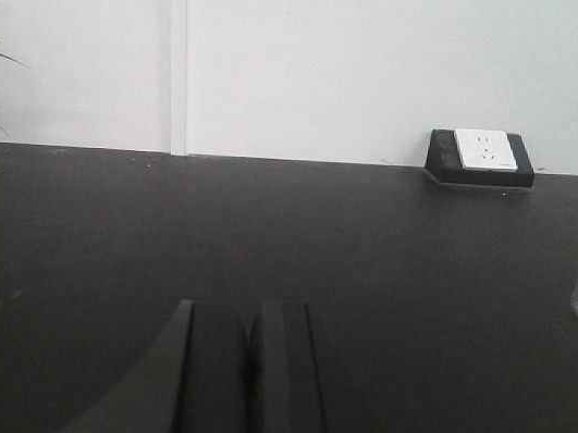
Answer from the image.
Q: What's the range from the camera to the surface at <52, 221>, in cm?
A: 61 cm
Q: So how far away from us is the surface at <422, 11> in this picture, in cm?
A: 85 cm
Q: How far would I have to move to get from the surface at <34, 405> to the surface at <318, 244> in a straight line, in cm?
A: 35 cm
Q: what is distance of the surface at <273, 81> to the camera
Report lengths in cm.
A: 88 cm
